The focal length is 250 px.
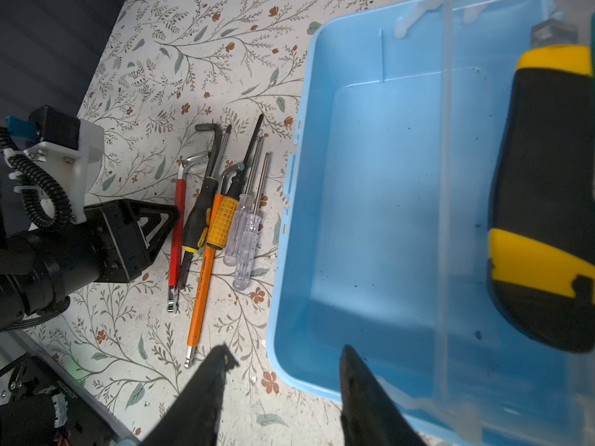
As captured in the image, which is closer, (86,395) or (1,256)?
(1,256)

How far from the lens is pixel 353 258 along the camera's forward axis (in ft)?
0.756

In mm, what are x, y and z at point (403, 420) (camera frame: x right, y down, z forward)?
(26, 45, 64)

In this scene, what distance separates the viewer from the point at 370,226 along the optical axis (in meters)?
0.232

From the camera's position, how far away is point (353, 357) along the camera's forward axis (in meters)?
0.086

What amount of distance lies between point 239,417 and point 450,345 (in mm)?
194

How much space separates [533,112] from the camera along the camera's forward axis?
134 millimetres

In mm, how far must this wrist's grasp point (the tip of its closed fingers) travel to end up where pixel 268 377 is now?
167

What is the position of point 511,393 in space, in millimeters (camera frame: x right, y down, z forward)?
(142, 106, 177)

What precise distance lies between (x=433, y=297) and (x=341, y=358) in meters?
0.144

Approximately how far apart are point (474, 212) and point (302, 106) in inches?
6.30

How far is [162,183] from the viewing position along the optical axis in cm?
33.9

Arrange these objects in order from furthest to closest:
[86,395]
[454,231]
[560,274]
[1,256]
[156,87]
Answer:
[156,87] → [86,395] → [454,231] → [1,256] → [560,274]

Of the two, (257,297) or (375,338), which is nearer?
(375,338)

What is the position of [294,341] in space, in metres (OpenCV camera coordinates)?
(-0.003, 0.085, 0.194)

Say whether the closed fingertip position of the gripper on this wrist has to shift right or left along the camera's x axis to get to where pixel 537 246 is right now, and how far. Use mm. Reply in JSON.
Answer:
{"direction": "right", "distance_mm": 114}

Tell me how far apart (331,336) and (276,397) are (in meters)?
0.075

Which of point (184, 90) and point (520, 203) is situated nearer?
point (520, 203)

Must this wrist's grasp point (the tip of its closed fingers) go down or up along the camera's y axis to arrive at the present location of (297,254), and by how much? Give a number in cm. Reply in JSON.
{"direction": "up", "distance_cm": 2.6}

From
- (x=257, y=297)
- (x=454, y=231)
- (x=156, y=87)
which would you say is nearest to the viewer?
(x=454, y=231)

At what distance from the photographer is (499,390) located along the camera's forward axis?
18.1 cm

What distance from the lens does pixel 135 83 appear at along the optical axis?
0.414 m

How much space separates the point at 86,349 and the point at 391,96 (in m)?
0.468

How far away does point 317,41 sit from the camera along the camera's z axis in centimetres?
21.2

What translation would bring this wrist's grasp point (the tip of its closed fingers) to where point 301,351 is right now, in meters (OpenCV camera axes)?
(0.009, 0.042, 0.096)

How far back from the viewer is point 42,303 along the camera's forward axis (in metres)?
0.177

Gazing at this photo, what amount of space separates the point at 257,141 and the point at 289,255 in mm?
172
